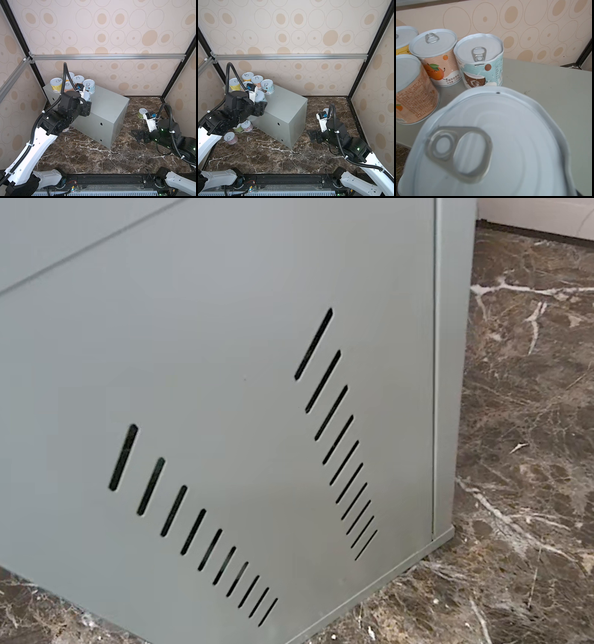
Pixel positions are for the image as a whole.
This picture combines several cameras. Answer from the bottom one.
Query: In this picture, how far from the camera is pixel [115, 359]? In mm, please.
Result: 154
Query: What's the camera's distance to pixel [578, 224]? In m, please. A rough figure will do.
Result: 0.58
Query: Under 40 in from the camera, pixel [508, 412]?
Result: yes
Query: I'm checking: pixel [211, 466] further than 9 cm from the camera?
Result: yes
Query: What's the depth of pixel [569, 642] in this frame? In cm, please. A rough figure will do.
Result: 34
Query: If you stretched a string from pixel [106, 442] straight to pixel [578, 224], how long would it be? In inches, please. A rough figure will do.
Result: 24
